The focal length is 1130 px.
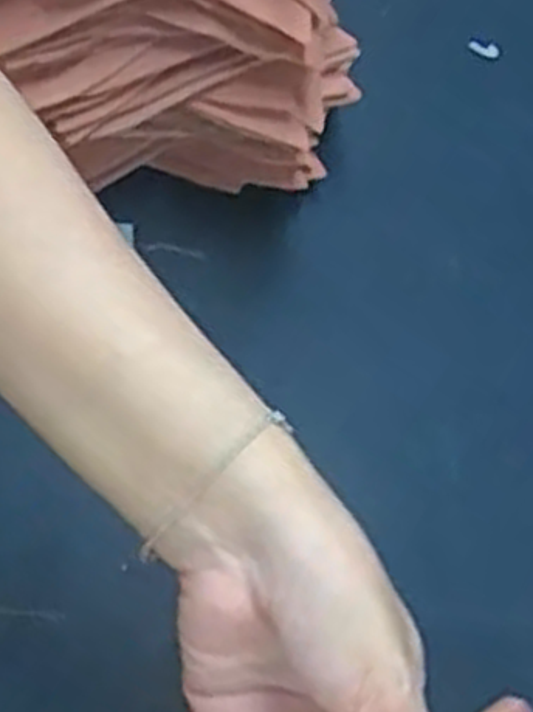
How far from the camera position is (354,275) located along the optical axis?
2.074ft

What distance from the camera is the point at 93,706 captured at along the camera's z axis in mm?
543

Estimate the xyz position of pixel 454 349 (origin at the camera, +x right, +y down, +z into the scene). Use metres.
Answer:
(0.103, -0.004, 0.616)

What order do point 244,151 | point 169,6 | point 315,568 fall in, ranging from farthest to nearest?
1. point 244,151
2. point 169,6
3. point 315,568

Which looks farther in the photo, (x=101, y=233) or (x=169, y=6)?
(x=169, y=6)

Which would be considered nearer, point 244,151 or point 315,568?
point 315,568

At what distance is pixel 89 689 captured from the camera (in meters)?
0.548

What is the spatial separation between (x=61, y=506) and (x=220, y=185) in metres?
0.208

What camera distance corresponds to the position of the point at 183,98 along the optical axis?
0.587 meters

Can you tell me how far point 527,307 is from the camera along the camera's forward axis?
0.631 meters

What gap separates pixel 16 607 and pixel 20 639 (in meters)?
0.015

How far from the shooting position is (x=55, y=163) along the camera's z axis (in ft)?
1.201

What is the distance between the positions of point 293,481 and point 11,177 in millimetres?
129

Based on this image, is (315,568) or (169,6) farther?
(169,6)

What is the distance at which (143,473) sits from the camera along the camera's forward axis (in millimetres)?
360

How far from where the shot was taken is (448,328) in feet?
2.037

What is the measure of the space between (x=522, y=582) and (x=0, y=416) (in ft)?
0.893

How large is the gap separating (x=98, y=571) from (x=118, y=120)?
229 millimetres

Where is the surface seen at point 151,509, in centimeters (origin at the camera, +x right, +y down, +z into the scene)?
(-3.5, 4.7, 36.2)

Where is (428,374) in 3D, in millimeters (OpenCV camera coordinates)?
(87, 9, 606)

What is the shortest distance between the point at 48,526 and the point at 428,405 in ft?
0.659

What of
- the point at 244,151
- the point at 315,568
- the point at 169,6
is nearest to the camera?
the point at 315,568

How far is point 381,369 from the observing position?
60.5 centimetres
